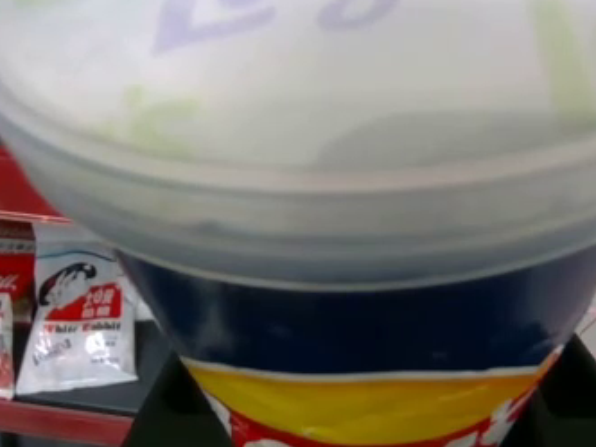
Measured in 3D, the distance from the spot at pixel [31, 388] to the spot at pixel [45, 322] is 7.7 cm.
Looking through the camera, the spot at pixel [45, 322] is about 68.6 cm away.
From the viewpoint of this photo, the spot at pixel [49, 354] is 67.4 cm away.
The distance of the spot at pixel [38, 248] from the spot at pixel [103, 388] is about 19.6 cm.
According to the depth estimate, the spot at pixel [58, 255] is 72.5 cm from the camera.
